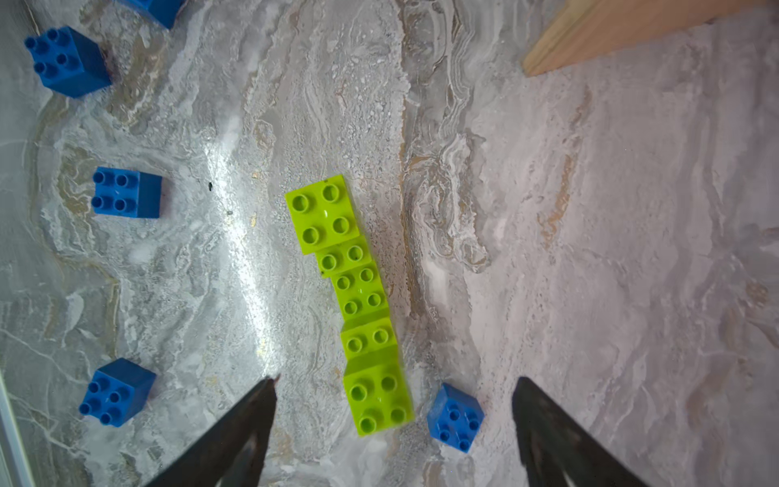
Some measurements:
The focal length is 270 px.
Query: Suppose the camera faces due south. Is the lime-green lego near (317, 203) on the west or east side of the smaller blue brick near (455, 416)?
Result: East
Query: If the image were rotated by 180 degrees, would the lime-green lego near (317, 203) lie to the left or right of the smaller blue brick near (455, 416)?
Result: Right
